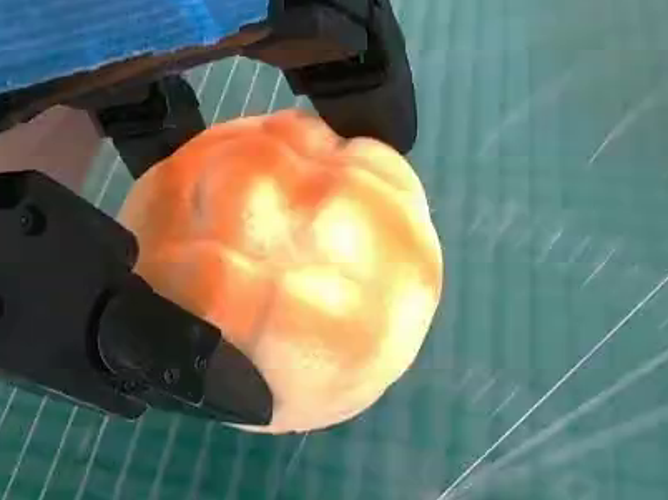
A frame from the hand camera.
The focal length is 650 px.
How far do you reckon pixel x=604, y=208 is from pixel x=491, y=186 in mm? about 33 millimeters
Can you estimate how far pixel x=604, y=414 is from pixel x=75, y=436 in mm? about 133 millimeters
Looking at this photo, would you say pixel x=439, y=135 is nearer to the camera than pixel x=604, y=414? no
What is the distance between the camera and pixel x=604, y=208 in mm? about 201 millimeters
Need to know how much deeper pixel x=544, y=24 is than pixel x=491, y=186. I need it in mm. about 42 millimeters
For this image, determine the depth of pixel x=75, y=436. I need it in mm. about 167 millimeters
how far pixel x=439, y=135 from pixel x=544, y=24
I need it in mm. about 72 millimeters
